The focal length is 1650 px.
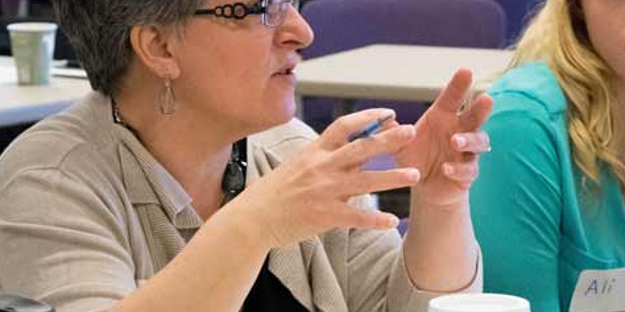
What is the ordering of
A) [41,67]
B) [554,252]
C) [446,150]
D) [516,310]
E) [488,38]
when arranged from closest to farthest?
[516,310], [446,150], [554,252], [41,67], [488,38]

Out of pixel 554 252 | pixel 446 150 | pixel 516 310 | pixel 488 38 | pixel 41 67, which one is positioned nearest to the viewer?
pixel 516 310

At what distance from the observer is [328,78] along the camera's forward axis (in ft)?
13.5

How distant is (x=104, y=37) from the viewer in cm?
202

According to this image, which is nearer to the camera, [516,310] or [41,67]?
[516,310]

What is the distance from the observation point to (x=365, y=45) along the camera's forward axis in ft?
16.2

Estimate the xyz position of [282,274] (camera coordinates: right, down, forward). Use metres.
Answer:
(-0.04, 0.15, 2.04)

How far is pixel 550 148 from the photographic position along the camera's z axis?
256 cm

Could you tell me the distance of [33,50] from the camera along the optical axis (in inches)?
150

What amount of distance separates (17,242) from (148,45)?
30cm

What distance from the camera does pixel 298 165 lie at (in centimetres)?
169

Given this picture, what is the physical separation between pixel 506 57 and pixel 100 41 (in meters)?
2.45

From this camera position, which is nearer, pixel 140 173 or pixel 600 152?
pixel 140 173

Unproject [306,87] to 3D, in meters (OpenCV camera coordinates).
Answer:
(-0.01, -0.17, 4.12)

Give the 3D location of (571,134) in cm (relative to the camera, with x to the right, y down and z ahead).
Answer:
(41, -3, 260)

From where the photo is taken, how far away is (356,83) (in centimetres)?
407

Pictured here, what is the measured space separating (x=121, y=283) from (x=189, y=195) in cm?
21

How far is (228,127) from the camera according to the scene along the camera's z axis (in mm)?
2011

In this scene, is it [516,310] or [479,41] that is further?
[479,41]

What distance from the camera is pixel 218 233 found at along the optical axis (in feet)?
5.58

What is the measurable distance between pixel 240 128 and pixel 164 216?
0.14 meters

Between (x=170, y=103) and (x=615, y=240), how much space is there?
0.90m

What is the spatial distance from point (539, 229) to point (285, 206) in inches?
36.6
